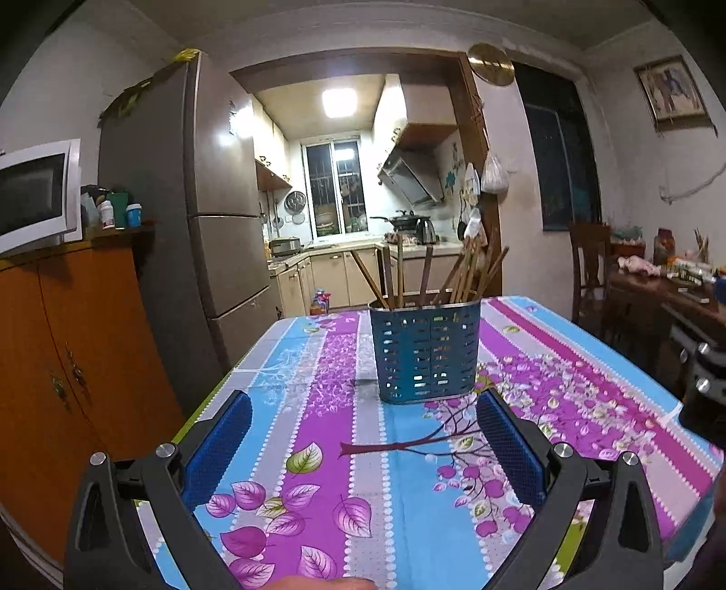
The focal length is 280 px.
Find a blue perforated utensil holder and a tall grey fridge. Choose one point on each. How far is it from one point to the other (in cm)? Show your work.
Blue perforated utensil holder: pixel (427, 347), depth: about 35.2 cm
Tall grey fridge: pixel (177, 154), depth: about 69.5 cm
Difference across the image: about 92.2 cm
Depth difference = 69.5 - 35.2 = 34.3 cm
Straight-line distance = sqrt(difference across the image^2 + depth difference^2) = sqrt(92.2^2 + 34.3^2) = 98.4 cm
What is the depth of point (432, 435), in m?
0.310
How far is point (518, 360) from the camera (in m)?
0.434
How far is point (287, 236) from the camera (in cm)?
343.3
